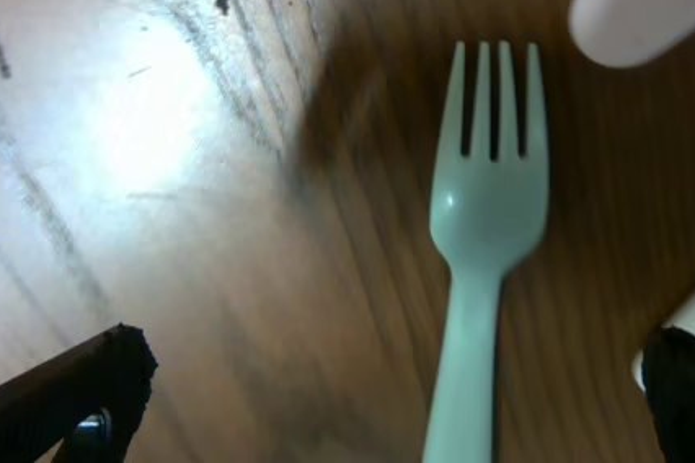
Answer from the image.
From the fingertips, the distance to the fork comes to 4.1 centimetres.
